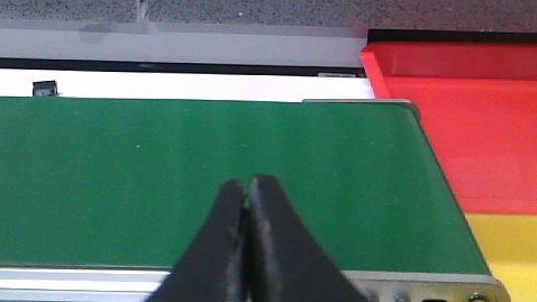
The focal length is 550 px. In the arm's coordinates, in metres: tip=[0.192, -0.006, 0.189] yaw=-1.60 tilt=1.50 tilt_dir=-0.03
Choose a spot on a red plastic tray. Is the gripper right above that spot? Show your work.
Red plastic tray: at (497, 122)
Where the gripper would land: below the image
Error right in the image: about 0.208 m
Error up in the image: about 0.328 m
Image right, in the arm's axes = (cos(yaw), sin(yaw)) = (cos(-1.60), sin(-1.60)) = (-0.029, -1.000)
Image up, in the arm's axes = (-sin(yaw), cos(yaw)) = (1.000, -0.029)
Move = error right * image right + error up * image up = 0.208 * (-0.029, -1.000) + 0.328 * (1.000, -0.029) = (0.322, -0.218) m
Goal = tip + move = (0.192, -0.006) + (0.322, -0.218) = (0.514, -0.224) m
Distance to move = sqrt(0.322^2 + (-0.218)^2) = 0.389 m
Lined up (within 0.02 m)? 0.389 >= 0.02, so no
